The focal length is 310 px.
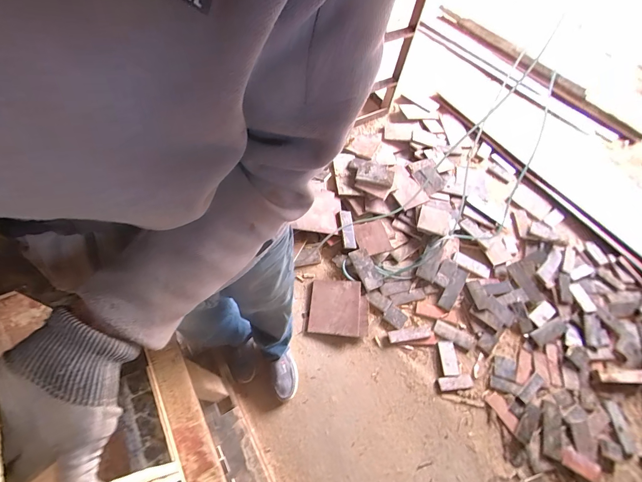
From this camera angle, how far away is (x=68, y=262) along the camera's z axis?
1.113 ft

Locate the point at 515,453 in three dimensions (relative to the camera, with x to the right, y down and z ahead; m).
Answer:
(0.687, 0.750, 1.094)

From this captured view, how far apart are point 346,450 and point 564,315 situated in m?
1.040

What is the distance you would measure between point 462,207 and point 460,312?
500 millimetres

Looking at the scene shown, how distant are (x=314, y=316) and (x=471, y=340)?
0.665 metres

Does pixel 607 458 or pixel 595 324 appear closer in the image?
pixel 607 458

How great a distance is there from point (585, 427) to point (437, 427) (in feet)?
1.776

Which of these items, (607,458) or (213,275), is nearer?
(213,275)

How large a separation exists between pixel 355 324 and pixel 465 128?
119.1cm

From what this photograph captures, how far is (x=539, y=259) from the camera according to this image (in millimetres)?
1400

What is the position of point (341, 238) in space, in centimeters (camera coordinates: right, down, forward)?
(9.7, -1.1, 148.1)

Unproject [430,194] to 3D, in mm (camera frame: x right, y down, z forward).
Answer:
(588, -247, 1661)

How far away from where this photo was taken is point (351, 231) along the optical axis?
149.1cm

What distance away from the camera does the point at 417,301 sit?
4.499 feet

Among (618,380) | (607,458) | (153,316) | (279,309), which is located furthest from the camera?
(618,380)

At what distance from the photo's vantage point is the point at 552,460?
1.084 meters

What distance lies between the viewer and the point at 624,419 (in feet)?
3.846

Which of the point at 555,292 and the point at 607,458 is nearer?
the point at 607,458

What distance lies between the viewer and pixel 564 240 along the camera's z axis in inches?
56.82

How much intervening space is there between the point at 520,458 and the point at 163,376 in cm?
122.3

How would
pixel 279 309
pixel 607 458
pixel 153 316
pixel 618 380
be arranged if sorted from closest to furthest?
1. pixel 153 316
2. pixel 279 309
3. pixel 607 458
4. pixel 618 380

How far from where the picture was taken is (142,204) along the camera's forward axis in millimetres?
199

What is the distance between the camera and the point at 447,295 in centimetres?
138.2
